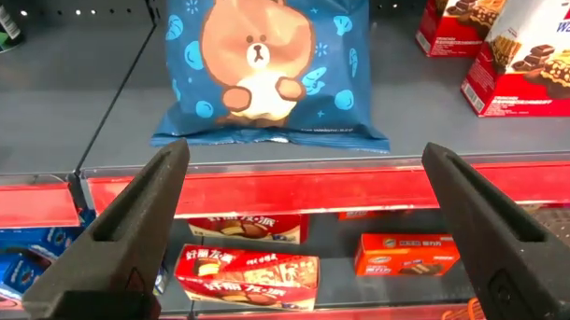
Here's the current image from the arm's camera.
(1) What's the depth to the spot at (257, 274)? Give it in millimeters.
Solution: 510 mm
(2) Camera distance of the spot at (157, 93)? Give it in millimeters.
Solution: 332 mm
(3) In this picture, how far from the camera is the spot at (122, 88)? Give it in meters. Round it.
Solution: 0.34 m
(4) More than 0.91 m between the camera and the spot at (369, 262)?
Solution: no
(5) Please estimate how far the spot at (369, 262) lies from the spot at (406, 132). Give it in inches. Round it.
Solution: 14 in
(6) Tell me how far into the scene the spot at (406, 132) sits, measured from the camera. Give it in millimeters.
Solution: 287 mm
